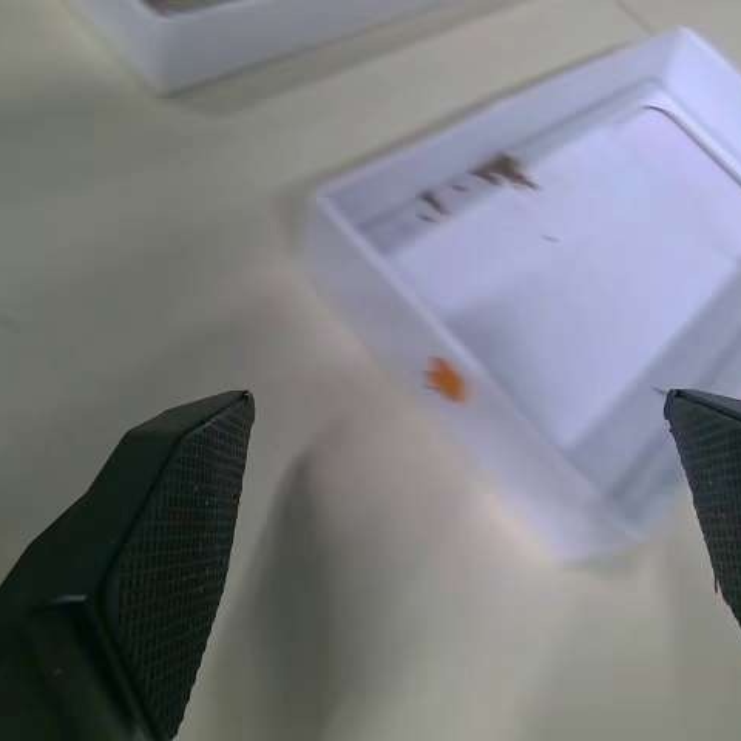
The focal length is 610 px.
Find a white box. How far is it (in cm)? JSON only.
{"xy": [625, 232], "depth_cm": 20.3}
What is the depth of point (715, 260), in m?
0.215
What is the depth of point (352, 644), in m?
0.112
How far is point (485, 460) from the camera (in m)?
0.139
